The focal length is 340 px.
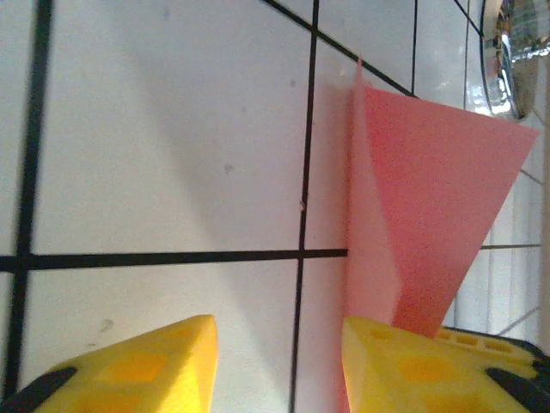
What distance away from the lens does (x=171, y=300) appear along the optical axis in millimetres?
107

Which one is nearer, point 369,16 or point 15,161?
point 15,161

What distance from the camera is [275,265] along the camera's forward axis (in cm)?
13.8

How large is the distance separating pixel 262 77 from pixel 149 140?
0.05 meters

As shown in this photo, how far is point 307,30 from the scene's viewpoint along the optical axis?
148 millimetres

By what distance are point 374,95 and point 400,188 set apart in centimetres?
5.0

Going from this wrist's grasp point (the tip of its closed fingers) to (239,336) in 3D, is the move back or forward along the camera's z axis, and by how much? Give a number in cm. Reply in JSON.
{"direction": "forward", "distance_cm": 3.2}

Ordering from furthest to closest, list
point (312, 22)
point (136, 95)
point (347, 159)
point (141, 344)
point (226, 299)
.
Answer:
point (347, 159) → point (312, 22) → point (226, 299) → point (136, 95) → point (141, 344)

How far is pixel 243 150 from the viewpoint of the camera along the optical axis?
0.13 m

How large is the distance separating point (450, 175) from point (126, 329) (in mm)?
156

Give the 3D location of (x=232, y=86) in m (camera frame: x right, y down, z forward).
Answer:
(-0.015, -0.044, 0.121)

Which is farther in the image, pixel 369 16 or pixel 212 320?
pixel 369 16

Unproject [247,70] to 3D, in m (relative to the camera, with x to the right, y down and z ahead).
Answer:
(-0.010, -0.051, 0.126)

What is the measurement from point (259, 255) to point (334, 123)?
0.08 metres

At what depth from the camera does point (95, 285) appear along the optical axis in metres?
0.09

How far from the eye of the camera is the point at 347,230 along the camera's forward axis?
0.565 feet

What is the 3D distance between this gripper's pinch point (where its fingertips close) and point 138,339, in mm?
37

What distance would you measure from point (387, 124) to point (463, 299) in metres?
0.21

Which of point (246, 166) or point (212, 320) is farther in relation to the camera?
point (246, 166)

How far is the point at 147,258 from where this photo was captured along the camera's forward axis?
10.1 centimetres

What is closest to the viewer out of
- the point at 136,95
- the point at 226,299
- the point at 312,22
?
the point at 136,95

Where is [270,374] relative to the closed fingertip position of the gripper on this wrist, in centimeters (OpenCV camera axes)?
(-0.3, 3.3, 4.3)

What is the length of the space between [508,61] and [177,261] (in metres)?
0.36

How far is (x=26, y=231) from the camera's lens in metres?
0.08

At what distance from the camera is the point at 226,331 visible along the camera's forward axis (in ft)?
0.40

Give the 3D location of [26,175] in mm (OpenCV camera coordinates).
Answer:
(-59, -8, 80)

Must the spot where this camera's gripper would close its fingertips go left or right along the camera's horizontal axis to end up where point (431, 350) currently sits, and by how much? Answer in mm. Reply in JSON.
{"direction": "right", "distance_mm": 32}
